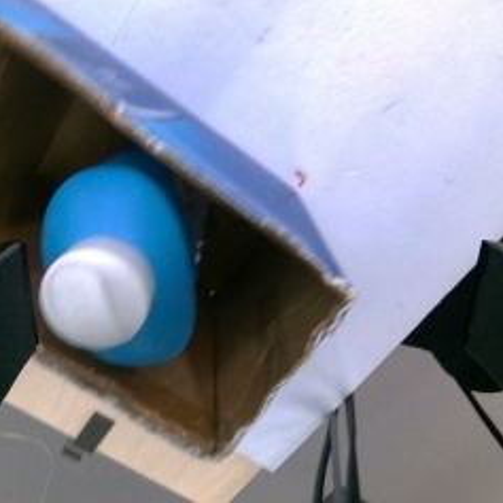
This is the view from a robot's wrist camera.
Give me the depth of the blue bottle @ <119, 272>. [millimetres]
133
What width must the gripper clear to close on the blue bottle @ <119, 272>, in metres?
0.054
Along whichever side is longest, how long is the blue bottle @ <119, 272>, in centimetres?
8.1
